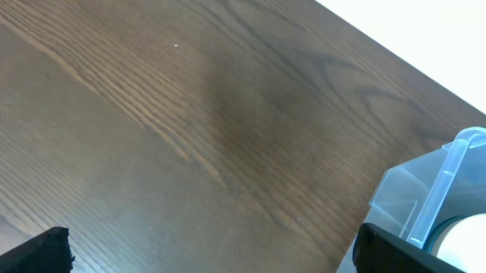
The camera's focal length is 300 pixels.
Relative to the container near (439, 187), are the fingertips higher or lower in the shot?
lower
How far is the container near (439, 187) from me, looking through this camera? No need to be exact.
around 11 in
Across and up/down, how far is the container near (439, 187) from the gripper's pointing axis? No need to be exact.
right 9 in, then down 4 in
